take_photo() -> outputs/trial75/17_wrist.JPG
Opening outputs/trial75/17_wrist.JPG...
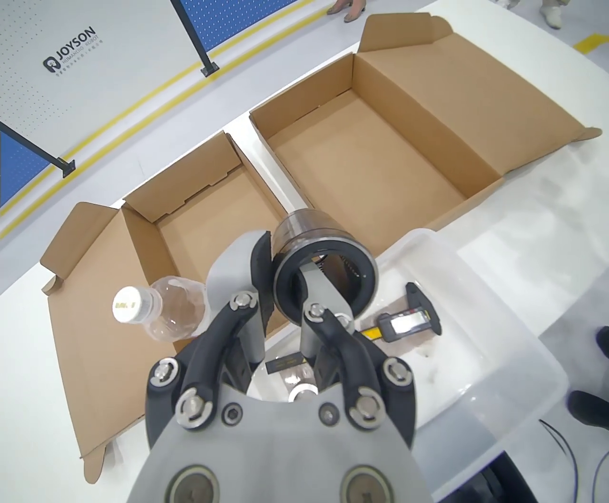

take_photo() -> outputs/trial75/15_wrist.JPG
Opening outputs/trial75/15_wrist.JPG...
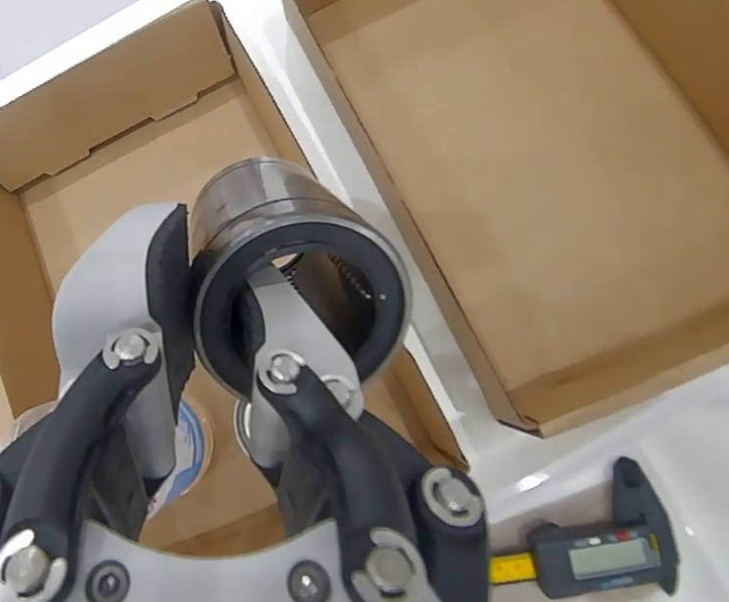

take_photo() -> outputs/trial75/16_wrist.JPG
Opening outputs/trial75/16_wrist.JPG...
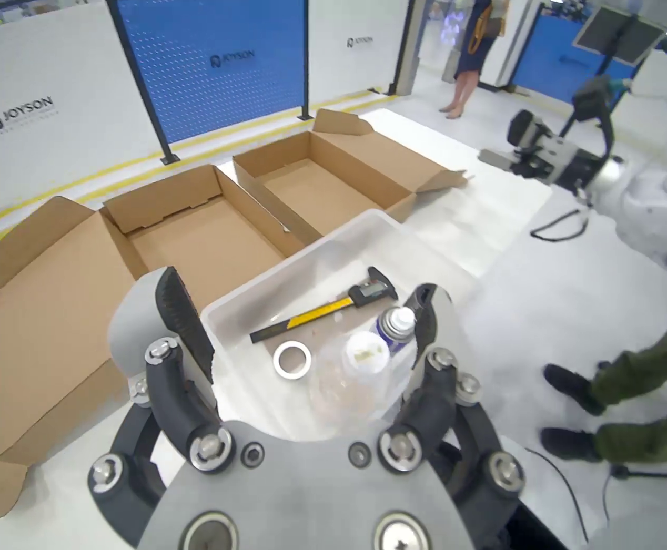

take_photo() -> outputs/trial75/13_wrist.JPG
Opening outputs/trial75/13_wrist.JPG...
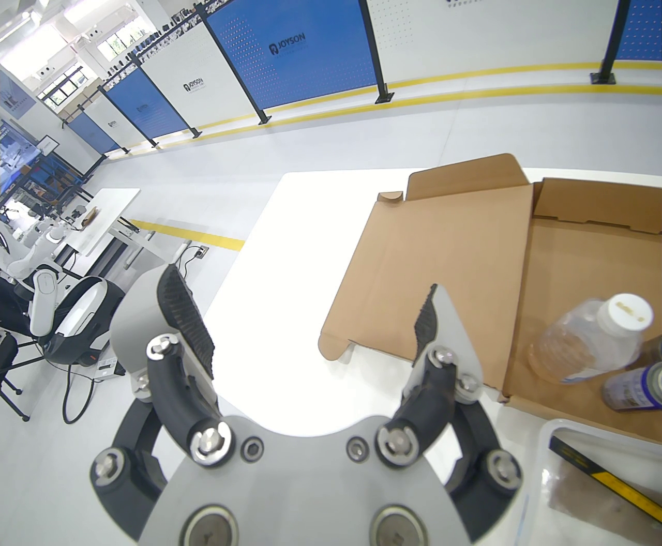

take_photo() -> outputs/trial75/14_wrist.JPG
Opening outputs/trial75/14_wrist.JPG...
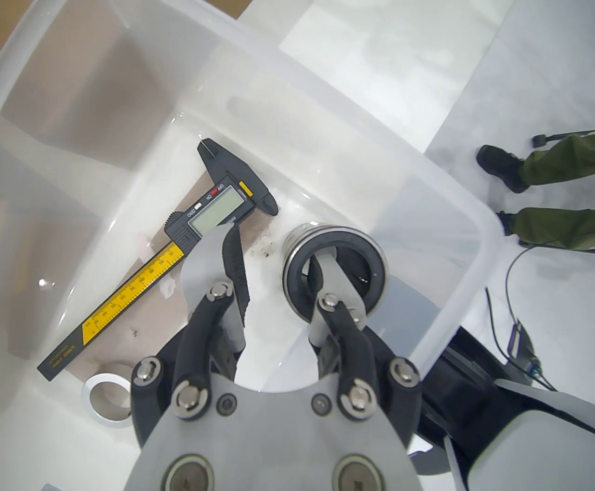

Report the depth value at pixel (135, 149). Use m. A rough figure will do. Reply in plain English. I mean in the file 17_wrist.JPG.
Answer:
The depth of pixel (135, 149) is 1.7 metres.
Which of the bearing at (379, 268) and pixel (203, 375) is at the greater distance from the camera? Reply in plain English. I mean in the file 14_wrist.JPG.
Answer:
Seen from the camera, of the bearing at (379, 268) and pixel (203, 375) the further one is the bearing at (379, 268).
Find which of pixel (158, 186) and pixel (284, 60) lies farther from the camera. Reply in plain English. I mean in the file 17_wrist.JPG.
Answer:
Checking pixel (158, 186) against pixel (284, 60), the farther from the camera turns out to be pixel (284, 60).
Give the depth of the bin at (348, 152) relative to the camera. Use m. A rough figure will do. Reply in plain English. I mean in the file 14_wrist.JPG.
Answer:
The range from the camera to the bin at (348, 152) is 0.1 metres.
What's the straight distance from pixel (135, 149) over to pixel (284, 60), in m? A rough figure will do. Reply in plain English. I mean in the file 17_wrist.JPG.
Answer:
As the crow flies, pixel (135, 149) to pixel (284, 60) is 1.4 metres.
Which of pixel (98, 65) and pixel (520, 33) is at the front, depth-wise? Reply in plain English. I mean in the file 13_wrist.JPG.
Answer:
Of pixel (98, 65) and pixel (520, 33), the lower depth value goes to pixel (520, 33).
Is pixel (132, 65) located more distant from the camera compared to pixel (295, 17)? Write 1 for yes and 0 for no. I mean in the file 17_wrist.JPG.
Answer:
0
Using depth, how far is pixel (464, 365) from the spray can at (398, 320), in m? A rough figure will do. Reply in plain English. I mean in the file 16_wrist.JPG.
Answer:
distance from pixel (464, 365) to the spray can at (398, 320) is roughly 0.2 metres
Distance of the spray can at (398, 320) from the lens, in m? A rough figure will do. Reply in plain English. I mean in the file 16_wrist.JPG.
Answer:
The spray can at (398, 320) sits 0.3 metres from the camera.
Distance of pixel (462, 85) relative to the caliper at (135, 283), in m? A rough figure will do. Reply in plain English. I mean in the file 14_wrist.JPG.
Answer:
The caliper at (135, 283) and pixel (462, 85) sit about 0.3 metres from each other.
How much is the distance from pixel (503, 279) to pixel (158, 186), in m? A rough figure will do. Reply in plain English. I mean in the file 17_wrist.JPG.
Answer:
Pixel (503, 279) and pixel (158, 186) sit about 0.5 metres from each other.
